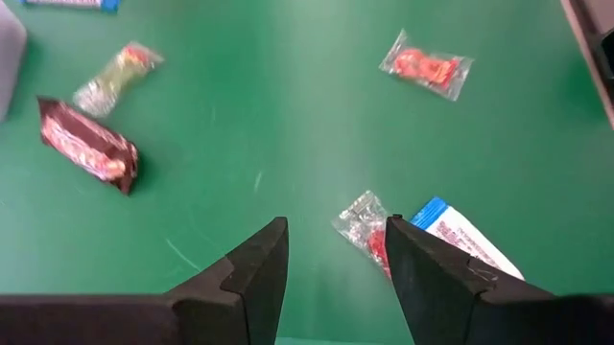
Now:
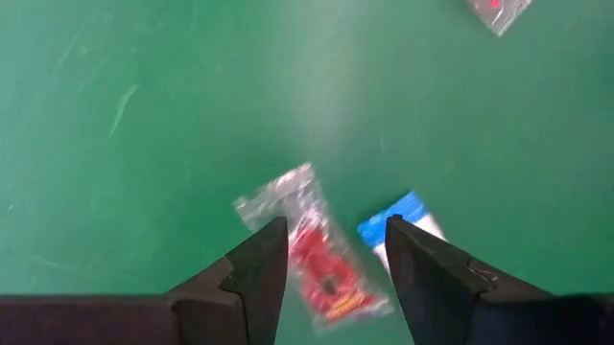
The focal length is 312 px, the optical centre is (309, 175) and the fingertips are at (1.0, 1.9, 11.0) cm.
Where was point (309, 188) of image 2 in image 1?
[372, 204]
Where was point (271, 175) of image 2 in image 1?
[349, 201]
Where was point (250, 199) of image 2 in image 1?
[340, 218]
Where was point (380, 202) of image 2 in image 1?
[418, 204]
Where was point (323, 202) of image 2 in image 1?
[383, 210]
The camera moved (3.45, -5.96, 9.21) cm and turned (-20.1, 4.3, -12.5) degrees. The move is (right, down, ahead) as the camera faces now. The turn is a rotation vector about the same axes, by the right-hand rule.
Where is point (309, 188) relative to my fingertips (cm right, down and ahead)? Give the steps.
In image 1: (372, 204)
Lens distortion: small
Corrected for the turn = (372, 204) rotated by (20.1, -4.3, 12.5) degrees = (353, 105)
Shift in y = 105 - 188 = -83 px
Pixels from centre = 105 - 175 = -70 px
Depth = (focal length * move down - pixels from centre * move ahead) / shift = (312 * (-5.96) - (-70) * 9.21) / (-83) = (-1859.52 - (-644.7)) / (-83) = -1214.82 / (-83) = 14.6 cm
Right of the camera = (x - centre x) * depth / focal length = (309 - 309) * 14.6 / 312 = 0.0 cm
Down from the camera = (y - centre y) * depth / focal length = (188 - 175) * 14.6 / 312 = 0.6 cm
Offset = (right, down, depth) - fingertips = (0.0, 0.6, 14.6) - (1.0, 1.9, 11.0) = (-1.0, -1.3, 3.6) cm
Between the fingers? no
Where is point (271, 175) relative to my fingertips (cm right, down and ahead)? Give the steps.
In image 1: (349, 201)
Lens distortion: small
Corrected for the turn = (349, 201) rotated by (20.1, -4.3, 12.5) degrees = (332, 96)
Shift in y = 96 - 175 = -79 px
Pixels from centre = 96 - 175 = -79 px
Depth = (focal length * move down - pixels from centre * move ahead) / shift = (312 * (-5.96) - (-79) * 9.21) / (-79) = (-1859.52 - (-727.59)) / (-79) = -1131.93 / (-79) = 14.3 cm
Right of the camera = (x - centre x) * depth / focal length = (271 - 309) * 14.3 / 312 = -1.7 cm
Down from the camera = (y - centre y) * depth / focal length = (175 - 175) * 14.3 / 312 = 0.0 cm
Offset = (right, down, depth) - fingertips = (-1.7, 0.0, 14.3) - (1.0, 1.9, 11.0) = (-2.7, -1.9, 3.3) cm
Between the fingers? no
